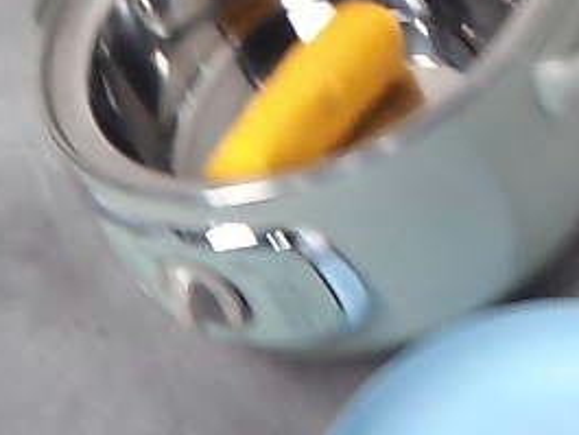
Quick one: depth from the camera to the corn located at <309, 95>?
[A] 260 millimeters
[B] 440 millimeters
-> B
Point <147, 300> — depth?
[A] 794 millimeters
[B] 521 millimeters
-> B
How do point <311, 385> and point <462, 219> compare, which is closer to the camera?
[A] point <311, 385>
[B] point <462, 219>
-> B
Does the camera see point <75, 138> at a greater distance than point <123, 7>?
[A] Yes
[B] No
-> B
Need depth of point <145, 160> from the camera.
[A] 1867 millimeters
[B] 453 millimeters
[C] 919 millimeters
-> B
